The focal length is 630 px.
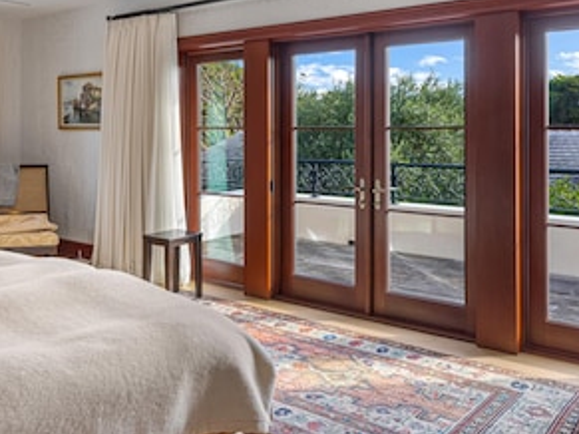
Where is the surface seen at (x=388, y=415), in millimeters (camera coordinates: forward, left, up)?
(3178, -447, -914)

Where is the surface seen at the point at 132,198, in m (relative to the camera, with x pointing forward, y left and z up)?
(5.39, 1.38, 0.17)

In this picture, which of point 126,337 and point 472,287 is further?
point 472,287

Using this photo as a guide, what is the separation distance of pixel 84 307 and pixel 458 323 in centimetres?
268

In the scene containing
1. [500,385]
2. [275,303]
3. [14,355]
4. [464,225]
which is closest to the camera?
[14,355]

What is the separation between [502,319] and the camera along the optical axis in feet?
13.2

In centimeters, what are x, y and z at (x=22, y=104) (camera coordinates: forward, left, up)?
(650, 291, 122)

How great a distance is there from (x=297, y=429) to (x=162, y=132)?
2.93 meters

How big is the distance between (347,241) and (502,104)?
1484 millimetres

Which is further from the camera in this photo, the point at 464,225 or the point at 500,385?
the point at 464,225

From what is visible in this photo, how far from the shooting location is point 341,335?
424 cm

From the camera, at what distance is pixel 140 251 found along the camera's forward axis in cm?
542

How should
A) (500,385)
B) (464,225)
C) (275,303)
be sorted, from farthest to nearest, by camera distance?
(275,303) → (464,225) → (500,385)

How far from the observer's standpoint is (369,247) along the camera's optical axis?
460 centimetres

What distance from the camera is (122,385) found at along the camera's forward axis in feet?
6.44

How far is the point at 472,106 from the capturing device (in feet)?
13.1

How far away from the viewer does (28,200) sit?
5.94 m

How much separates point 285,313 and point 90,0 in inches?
135

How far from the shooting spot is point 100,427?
6.12ft

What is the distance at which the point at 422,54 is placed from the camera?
4251mm

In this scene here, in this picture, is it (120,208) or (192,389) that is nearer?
(192,389)

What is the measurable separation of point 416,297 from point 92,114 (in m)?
3.42

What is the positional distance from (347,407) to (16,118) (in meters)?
4.99
